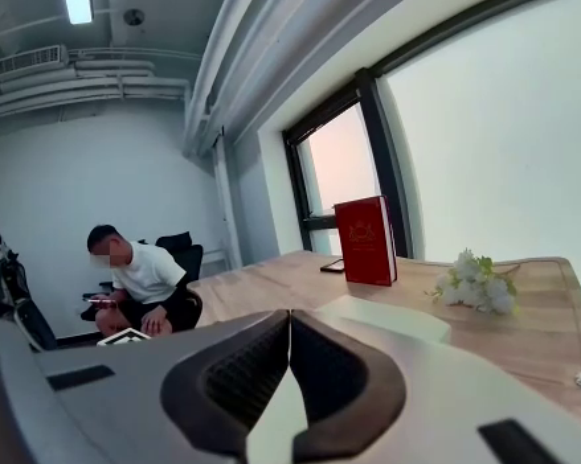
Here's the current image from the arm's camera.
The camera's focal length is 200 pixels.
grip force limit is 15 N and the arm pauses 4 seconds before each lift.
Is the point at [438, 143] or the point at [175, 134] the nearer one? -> point at [438, 143]
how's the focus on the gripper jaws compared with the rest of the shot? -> the jaws look a bit blurry
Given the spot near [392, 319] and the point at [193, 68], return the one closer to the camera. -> spot near [392, 319]
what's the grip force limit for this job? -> the grip force limit is 15 N.
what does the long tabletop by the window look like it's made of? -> it looks like light wood or a wood-look surface.
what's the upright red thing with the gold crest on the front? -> a red hardcover book
